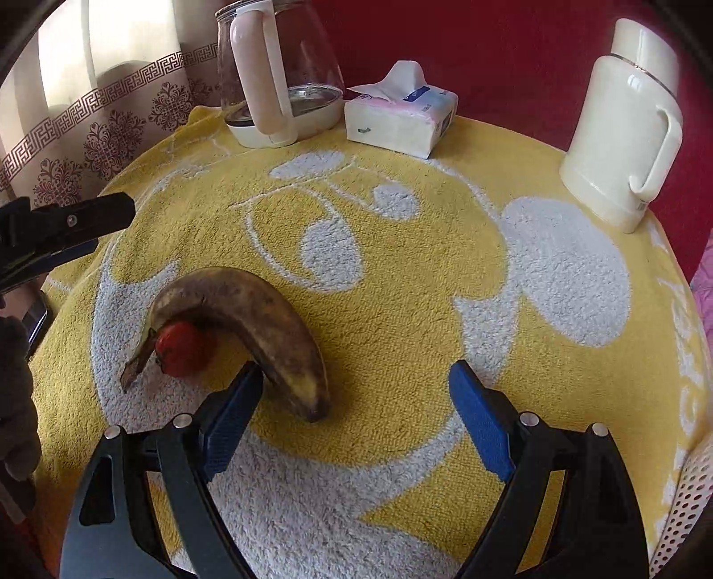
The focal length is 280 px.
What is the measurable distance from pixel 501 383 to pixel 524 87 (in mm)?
773

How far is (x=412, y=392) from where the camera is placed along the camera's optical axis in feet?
0.378

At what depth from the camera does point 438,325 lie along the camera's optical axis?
134 millimetres

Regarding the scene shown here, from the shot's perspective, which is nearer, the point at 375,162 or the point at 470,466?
the point at 470,466

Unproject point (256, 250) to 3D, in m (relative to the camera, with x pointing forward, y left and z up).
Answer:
(0.168, 0.063, 0.027)

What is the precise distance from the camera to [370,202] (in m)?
0.182

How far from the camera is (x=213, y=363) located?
0.409 ft

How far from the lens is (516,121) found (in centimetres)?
53.4

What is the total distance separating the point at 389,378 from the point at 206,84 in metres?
0.837

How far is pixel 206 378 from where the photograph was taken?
0.120m

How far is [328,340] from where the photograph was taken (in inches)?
5.18

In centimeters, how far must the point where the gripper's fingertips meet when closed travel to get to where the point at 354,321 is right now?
2.3

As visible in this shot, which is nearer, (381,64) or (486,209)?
(486,209)

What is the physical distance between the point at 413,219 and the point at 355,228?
0.039 m

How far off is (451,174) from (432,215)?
0.235 ft

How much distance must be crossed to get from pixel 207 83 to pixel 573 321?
885mm

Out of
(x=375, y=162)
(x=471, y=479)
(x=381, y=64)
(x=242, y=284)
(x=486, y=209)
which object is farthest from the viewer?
(x=381, y=64)

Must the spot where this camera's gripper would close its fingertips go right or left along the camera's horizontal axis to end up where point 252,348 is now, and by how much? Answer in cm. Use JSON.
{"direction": "left", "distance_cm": 4.4}

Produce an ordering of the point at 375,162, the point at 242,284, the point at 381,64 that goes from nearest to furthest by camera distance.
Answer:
the point at 242,284 < the point at 375,162 < the point at 381,64

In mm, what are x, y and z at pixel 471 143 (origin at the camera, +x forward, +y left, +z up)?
(256, -133, 167)

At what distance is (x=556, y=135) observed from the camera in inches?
19.42

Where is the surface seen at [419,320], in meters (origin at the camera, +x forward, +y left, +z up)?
(0.136, -0.034, -0.014)

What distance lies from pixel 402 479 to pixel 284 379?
0.212 ft

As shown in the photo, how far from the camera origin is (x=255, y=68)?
15.4 centimetres

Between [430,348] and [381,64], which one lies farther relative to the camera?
[381,64]

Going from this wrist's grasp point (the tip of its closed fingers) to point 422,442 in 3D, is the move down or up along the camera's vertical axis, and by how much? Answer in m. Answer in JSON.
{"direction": "down", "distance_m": 0.028}

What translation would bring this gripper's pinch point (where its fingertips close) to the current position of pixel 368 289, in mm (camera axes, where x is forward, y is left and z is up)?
(19, -7, 38)
